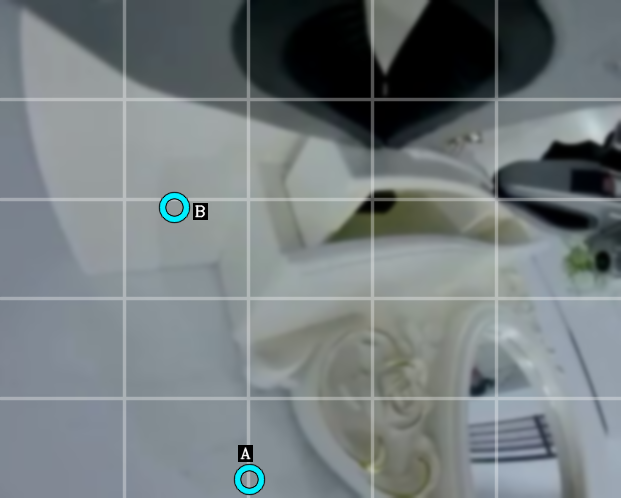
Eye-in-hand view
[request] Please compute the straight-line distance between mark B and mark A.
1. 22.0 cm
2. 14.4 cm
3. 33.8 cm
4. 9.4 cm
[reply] 1
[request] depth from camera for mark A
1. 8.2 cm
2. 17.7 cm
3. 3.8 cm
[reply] 2
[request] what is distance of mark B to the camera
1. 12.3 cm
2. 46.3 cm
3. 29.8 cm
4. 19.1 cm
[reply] 4
